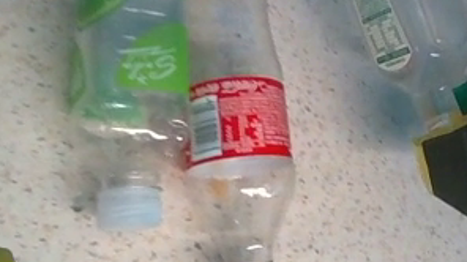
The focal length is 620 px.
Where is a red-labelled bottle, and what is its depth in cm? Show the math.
Position in the image: (240, 168)
Edges: (191, 119), (287, 118)
Apparent size = sqrt((287 - 191)**2 + (119 - 118)**2) = 96 px
Actual size ~ 5.4 cm
Depth = focal length * actual size / apparent size = 620 * 5.4 / 96 = 34.9 cm
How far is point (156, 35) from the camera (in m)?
0.325
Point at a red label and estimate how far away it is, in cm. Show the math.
Position in the image: (237, 112)
Edges: (191, 122), (285, 115)
Apparent size = sqrt((285 - 191)**2 + (122 - 115)**2) = 94 px
Actual size ~ 5.3 cm
Depth = focal length * actual size / apparent size = 620 * 5.3 / 94 = 35.0 cm
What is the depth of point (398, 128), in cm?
47.4
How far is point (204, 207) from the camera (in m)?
0.347
